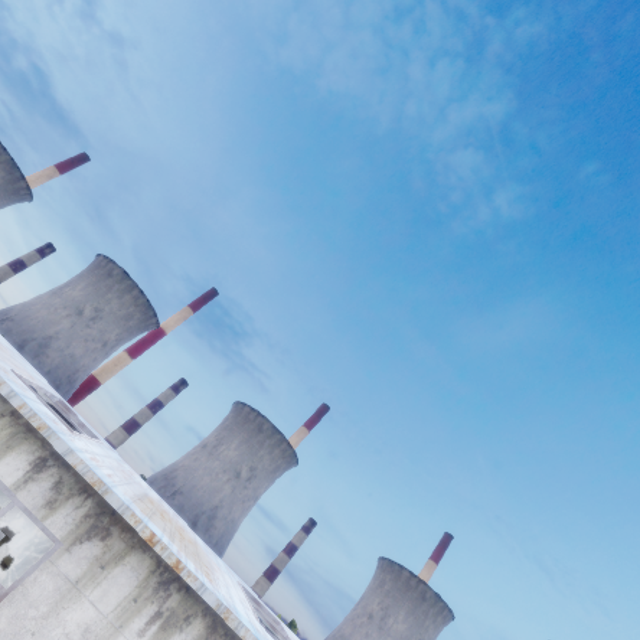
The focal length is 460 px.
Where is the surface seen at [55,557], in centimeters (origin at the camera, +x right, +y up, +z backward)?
(-466, -423, -825)

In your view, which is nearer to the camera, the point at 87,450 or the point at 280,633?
the point at 87,450

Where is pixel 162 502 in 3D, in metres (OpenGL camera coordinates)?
(-5.18, -6.09, -15.30)

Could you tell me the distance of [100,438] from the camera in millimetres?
15453

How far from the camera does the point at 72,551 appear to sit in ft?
27.4

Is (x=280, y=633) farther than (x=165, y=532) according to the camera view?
Yes

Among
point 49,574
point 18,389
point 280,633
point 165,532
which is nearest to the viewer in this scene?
point 49,574

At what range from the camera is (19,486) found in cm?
848

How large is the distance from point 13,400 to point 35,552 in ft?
55.9

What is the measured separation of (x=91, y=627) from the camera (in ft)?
26.4

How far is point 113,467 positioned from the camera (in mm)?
11696

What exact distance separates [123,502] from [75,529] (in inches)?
37.7

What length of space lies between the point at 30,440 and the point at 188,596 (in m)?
4.15

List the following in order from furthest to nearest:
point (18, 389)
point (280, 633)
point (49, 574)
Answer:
point (280, 633), point (18, 389), point (49, 574)

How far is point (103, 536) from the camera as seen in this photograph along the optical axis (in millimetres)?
8598

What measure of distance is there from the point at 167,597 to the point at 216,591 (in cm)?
94

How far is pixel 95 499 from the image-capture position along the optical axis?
28.8 feet

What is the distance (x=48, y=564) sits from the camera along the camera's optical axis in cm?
819

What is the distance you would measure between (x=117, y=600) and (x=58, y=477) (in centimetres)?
246

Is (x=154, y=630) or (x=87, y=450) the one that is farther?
(x=87, y=450)

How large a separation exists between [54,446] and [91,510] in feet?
4.59

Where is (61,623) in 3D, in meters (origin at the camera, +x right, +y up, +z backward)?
(-4.41, -5.22, -7.94)

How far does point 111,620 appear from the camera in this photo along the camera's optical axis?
8173mm
